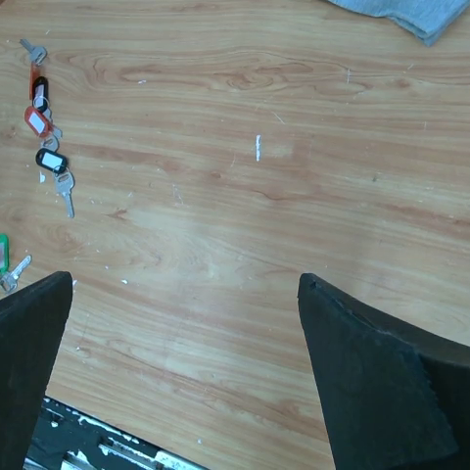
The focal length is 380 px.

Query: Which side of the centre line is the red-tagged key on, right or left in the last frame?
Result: Left
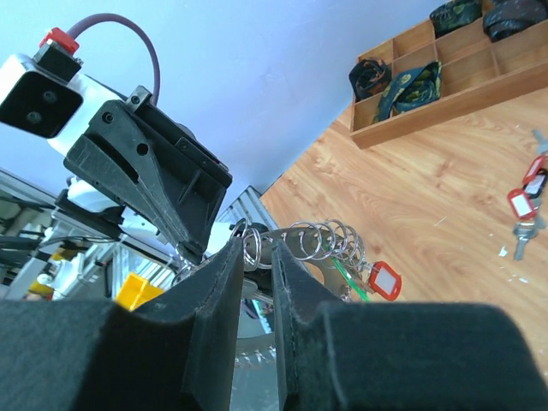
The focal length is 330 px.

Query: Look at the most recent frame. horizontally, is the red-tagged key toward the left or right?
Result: Right
